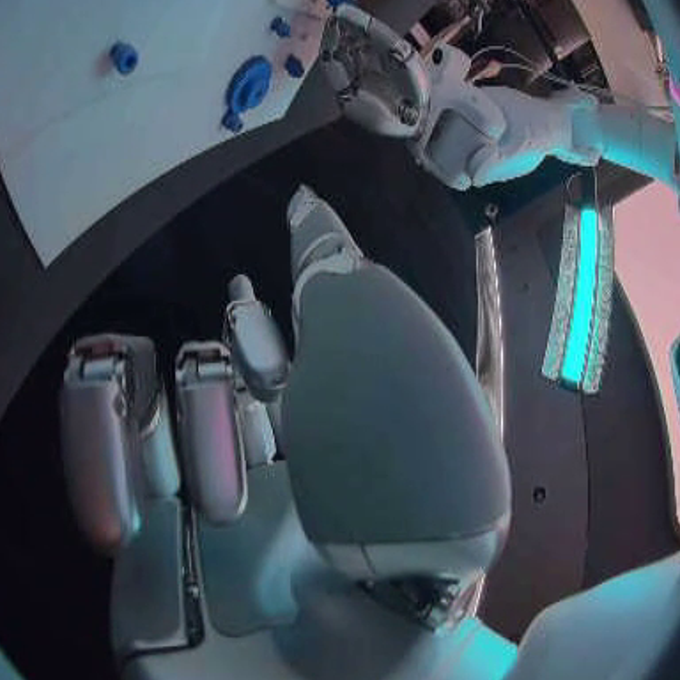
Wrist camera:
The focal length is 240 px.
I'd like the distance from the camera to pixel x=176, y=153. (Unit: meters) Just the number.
0.181
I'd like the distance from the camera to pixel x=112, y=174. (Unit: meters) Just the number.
0.118
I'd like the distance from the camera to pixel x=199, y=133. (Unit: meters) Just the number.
0.191
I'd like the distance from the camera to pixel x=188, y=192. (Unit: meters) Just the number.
0.275
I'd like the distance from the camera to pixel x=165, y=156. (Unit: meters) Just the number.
0.169
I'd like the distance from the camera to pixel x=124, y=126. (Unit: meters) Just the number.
0.098
